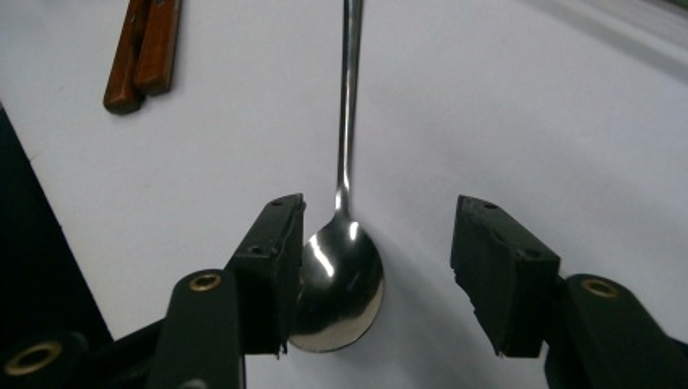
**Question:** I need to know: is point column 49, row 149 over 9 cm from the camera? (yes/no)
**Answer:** Yes.

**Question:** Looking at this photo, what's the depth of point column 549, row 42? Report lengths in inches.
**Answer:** Approx. 6 in.

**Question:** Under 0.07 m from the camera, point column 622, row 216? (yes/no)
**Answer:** No.

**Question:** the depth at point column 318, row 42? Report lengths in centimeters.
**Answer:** Approx. 18 cm.

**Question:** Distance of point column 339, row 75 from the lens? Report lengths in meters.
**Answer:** Approx. 0.17 m.

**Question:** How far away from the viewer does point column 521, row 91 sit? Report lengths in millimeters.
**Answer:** Approx. 145 mm.

